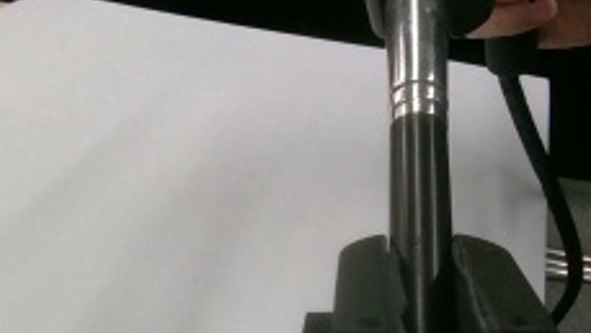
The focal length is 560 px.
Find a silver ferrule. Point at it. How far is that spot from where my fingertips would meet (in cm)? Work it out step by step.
Where the fingertips would meet: at (414, 284), depth: about 11.4 cm
Silver ferrule: at (416, 47), depth: about 11.2 cm
Ahead = object depth - fingertip depth = 11.2 - 11.4 = -0.2 cm
Right of the fingertips: about 0.0 cm
Down from the fingertips: about -4.7 cm
Straight-line distance = sqrt(ahead^2 + right^2 + down^2) = sqrt((-0.2)^2 + 0.0^2 + (-4.7)^2) = 4.7 cm
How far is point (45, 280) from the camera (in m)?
0.263
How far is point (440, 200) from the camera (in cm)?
9.8
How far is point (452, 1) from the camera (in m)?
0.121
